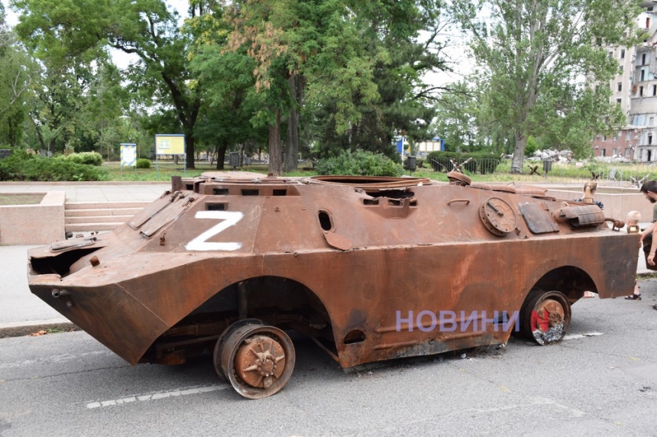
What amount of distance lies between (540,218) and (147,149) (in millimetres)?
60680

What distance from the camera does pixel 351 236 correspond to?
5.56 m

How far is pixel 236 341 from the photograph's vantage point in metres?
4.99

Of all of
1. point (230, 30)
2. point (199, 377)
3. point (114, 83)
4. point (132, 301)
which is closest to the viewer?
point (132, 301)

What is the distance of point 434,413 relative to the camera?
193 inches

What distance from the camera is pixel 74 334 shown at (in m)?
7.03

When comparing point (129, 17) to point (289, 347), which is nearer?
point (289, 347)

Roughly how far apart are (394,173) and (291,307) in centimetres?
1830

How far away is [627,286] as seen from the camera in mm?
6992

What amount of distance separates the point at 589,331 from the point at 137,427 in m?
5.55

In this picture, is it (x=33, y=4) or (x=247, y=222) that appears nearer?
(x=247, y=222)

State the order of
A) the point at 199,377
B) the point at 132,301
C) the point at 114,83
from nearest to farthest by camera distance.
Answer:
the point at 132,301 < the point at 199,377 < the point at 114,83

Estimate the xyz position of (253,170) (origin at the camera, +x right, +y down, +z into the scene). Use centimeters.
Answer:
(-425, -269, 3347)

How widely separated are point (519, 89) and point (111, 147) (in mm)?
43320

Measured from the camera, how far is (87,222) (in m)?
13.5

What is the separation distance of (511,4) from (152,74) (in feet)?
67.2

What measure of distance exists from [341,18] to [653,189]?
1549 cm

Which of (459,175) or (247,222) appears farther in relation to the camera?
(459,175)

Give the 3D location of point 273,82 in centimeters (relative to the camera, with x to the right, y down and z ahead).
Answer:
(-212, -522, 2269)

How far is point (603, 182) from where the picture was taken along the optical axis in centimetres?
2859

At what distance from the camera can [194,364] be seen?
6.00m

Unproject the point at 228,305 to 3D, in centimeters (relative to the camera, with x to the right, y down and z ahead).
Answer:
(-96, 84, 571)

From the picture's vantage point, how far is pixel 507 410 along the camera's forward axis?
16.3 ft
